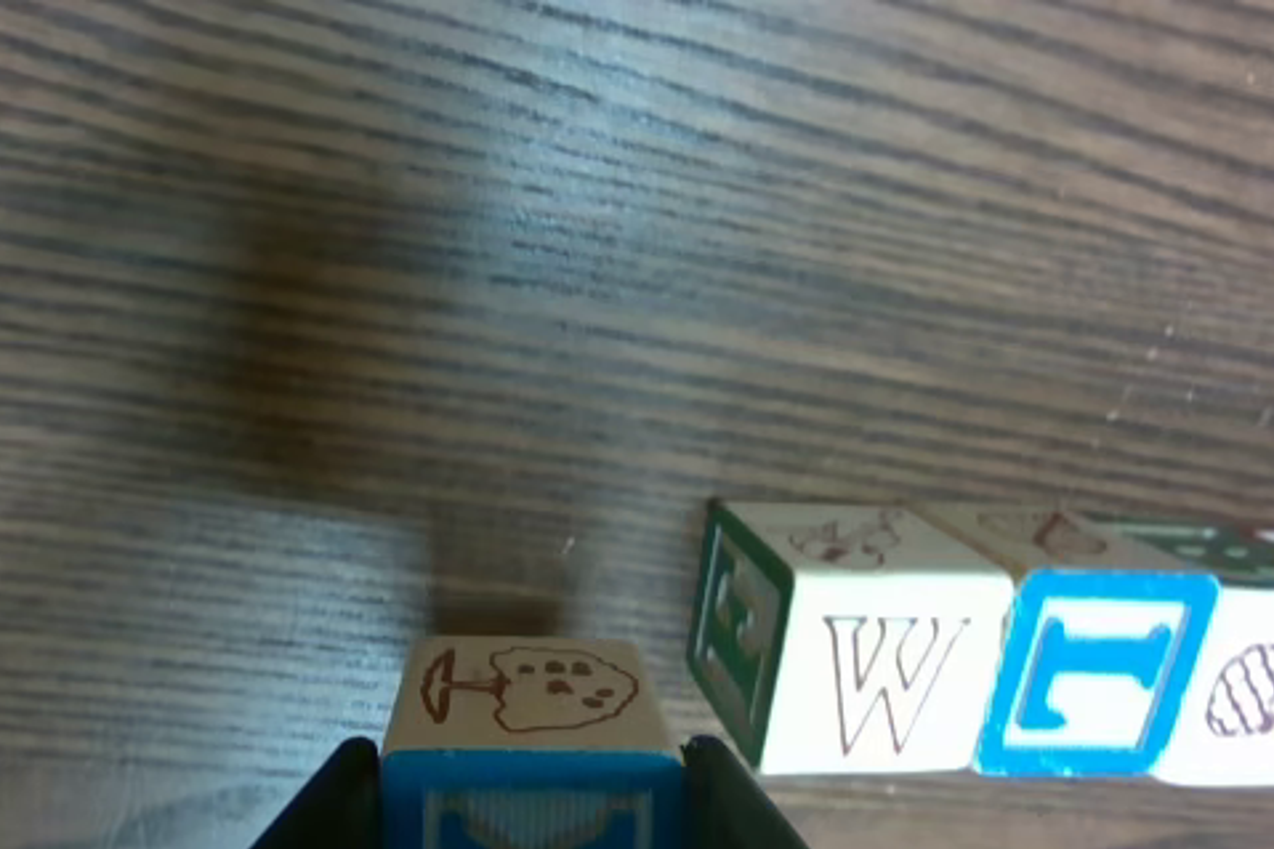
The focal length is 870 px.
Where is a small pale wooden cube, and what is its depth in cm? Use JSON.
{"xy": [849, 608], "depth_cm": 10.7}
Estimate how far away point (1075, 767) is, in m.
0.118
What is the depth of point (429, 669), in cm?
10.2
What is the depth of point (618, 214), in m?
0.118
